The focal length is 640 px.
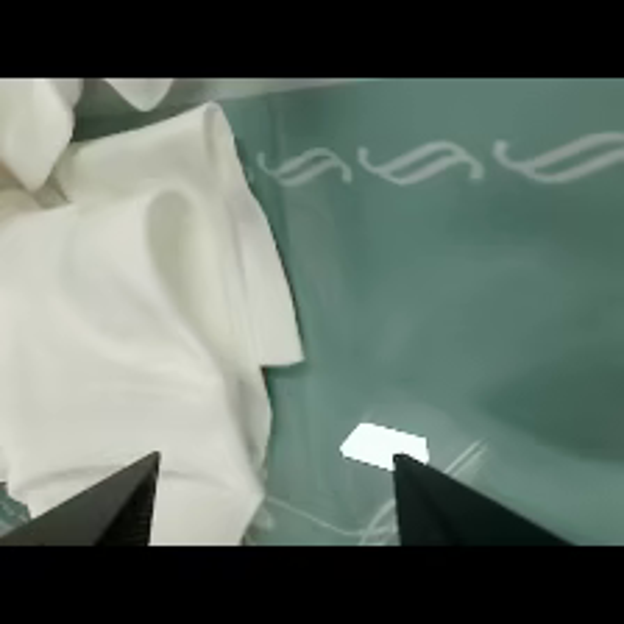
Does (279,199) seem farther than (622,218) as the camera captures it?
Yes

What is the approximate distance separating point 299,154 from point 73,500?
0.342 feet

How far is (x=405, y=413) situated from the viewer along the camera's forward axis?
0.173 metres

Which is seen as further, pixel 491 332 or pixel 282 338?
pixel 282 338

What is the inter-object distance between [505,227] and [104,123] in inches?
5.73

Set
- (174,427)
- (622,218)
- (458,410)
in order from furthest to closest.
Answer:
1. (174,427)
2. (458,410)
3. (622,218)

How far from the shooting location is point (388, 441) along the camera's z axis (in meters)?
0.181

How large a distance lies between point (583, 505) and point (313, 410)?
81 millimetres

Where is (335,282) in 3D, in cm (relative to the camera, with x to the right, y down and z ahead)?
(1.8, -1.8, 17.4)

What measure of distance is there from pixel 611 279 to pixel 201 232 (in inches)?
4.39

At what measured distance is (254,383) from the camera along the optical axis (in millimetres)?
202

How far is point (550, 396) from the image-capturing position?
141mm

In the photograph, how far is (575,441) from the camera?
0.459 ft

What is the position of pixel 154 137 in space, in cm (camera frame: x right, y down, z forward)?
(-3.5, -6.2, 19.0)

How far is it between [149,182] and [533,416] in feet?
0.427

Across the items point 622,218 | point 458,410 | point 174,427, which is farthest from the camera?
point 174,427

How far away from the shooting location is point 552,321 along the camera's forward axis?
134 millimetres

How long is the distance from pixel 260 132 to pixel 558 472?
0.375 feet

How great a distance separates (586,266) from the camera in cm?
12.6

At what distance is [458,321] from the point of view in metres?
0.151

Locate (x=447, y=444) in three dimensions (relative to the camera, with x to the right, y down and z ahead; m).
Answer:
(0.046, 0.025, 0.166)

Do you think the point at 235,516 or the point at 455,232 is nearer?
the point at 455,232

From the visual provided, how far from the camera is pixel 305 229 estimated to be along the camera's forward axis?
17.5cm
